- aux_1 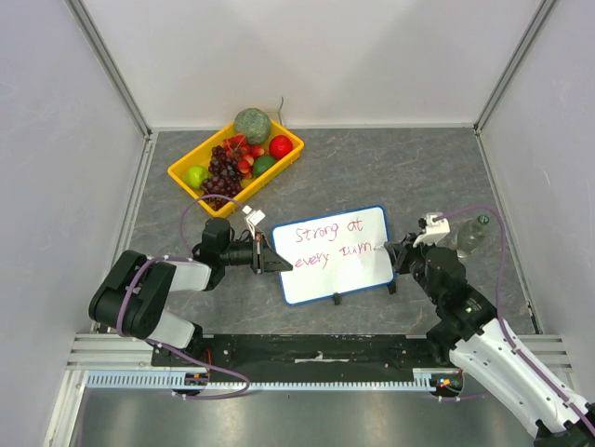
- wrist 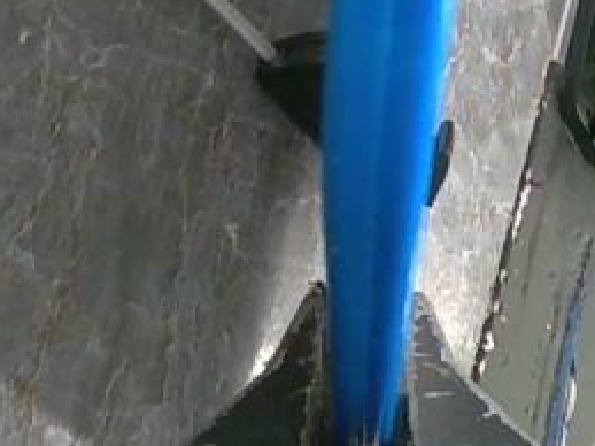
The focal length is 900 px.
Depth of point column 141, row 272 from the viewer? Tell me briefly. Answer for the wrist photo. The z-distance from the camera to point column 141, row 272 is 21.9 centimetres.
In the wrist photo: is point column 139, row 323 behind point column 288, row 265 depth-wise No.
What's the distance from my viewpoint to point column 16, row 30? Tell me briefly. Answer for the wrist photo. The distance between the lens and point column 16, row 30 is 20.2 centimetres.
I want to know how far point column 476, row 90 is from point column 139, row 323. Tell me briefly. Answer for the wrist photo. The straight-line distance between point column 476, row 90 and point column 139, row 323 is 20.9 centimetres.
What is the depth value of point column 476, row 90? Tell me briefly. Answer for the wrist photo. Relative to the camera, point column 476, row 90 sits at a depth of 37.3 centimetres.
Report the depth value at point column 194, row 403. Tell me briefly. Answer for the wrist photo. In camera coordinates, point column 194, row 403 has a depth of 22.5 centimetres.
